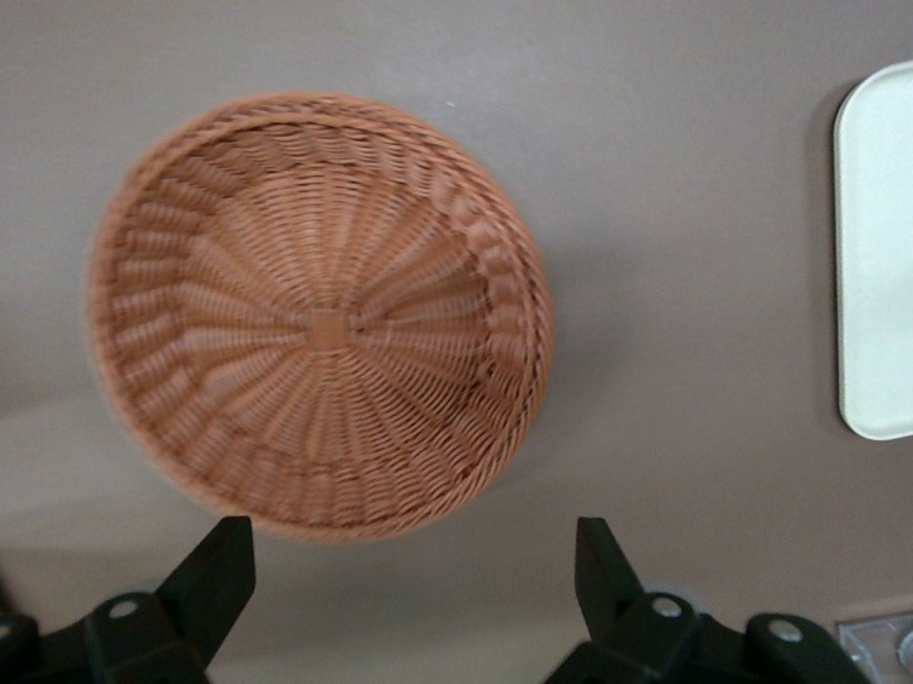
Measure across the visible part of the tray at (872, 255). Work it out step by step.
Physical span ~ 26.2 cm
Edges: (873, 74), (873, 439)
Apparent span = 439 - 74 = 365 px
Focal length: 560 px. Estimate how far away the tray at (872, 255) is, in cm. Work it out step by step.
Depth = focal length * physical span / apparent span = 560 * 26.2 / 365 = 40.2 cm
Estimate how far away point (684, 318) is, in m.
0.40
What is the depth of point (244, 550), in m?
0.14
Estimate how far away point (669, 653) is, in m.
0.09
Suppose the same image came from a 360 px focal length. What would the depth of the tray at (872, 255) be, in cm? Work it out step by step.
Depth = focal length * physical span / apparent span = 360 * 26.2 / 365 = 25.8 cm
